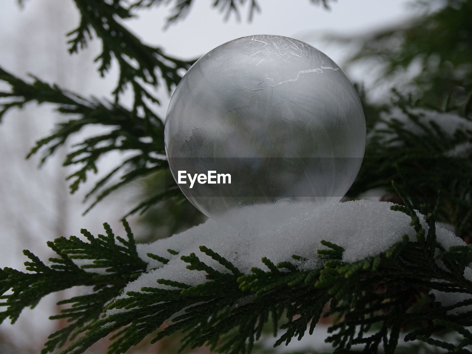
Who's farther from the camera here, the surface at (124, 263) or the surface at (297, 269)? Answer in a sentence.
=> Between the surface at (124, 263) and the surface at (297, 269), the object deeper in the scene is the surface at (124, 263).
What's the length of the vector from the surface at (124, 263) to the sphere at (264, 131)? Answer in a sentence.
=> From the surface at (124, 263) to the sphere at (264, 131) it is 7.1 cm.
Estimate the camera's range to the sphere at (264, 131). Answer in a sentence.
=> Along the camera's viewing axis, the sphere at (264, 131) is 20.2 cm out.
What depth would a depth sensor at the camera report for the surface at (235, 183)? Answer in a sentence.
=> In this image, the depth of the surface at (235, 183) is roughly 20.9 cm.
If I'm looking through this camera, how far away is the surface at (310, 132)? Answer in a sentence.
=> In camera coordinates, the surface at (310, 132) has a depth of 20.4 cm.
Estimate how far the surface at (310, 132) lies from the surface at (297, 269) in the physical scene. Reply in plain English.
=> Straight-line distance, the surface at (297, 269) to the surface at (310, 132): 4.3 cm.
